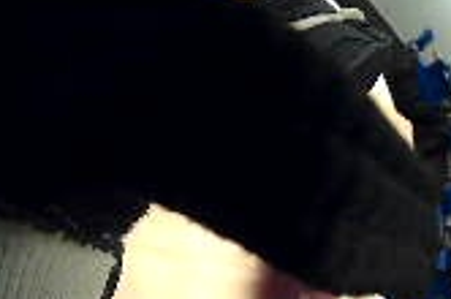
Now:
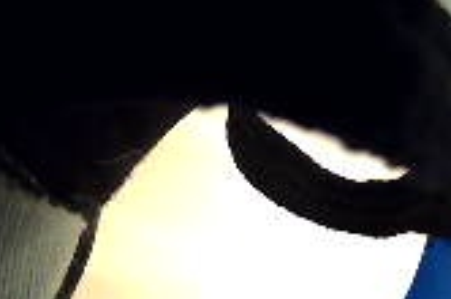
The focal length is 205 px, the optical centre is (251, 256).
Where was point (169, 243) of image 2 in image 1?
out of view
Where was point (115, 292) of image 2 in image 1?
out of view
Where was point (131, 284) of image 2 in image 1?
out of view
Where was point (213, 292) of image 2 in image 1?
out of view
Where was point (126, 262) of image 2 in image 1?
out of view
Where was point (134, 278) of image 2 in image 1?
out of view
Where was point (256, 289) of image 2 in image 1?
out of view
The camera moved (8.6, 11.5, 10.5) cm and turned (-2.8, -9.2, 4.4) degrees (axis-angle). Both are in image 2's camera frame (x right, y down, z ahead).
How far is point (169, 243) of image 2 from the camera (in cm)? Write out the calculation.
Same point in image 1: out of view, so can't triangulate
Estimated depth ≈ 13.4 cm
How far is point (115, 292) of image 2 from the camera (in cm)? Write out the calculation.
Same point in image 1: out of view, so can't triangulate
Estimated depth ≈ 12.4 cm
